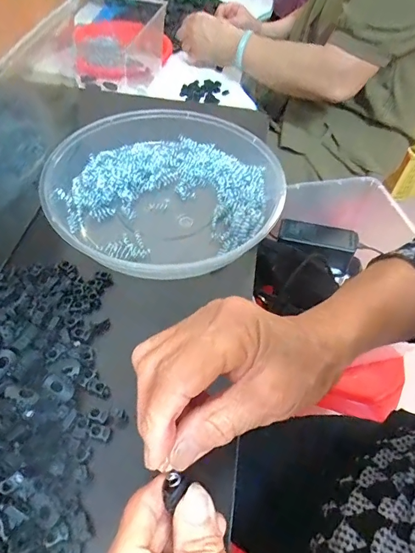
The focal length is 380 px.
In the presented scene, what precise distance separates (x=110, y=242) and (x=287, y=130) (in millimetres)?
583

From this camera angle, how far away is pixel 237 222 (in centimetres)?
37.6

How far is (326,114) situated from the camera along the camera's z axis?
80.4 cm

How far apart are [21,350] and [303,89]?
0.649m

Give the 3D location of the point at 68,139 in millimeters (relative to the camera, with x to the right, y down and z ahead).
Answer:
(-149, -147, 407)

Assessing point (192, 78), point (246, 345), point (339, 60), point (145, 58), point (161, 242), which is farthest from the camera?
point (192, 78)

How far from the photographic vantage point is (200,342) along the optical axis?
0.573ft

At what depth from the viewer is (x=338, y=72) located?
661mm

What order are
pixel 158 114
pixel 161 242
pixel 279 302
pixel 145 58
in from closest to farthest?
pixel 161 242, pixel 158 114, pixel 279 302, pixel 145 58

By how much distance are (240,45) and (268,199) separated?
1.534 ft

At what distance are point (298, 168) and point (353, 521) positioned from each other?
677 mm

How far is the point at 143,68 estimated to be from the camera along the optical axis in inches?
30.15

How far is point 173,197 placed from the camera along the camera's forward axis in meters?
0.406

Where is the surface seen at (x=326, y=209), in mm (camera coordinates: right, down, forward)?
(209, -118, 668)

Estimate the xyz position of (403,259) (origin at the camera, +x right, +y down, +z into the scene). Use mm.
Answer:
(151, -13, 292)

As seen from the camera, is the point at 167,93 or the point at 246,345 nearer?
the point at 246,345

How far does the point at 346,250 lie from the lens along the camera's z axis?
2.091ft

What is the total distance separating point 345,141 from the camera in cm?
85.4

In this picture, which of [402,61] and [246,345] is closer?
[246,345]

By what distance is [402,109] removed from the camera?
32.06 inches

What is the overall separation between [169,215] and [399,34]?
0.503 metres

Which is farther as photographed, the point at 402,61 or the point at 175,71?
the point at 175,71

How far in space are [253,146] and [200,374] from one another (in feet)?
1.059
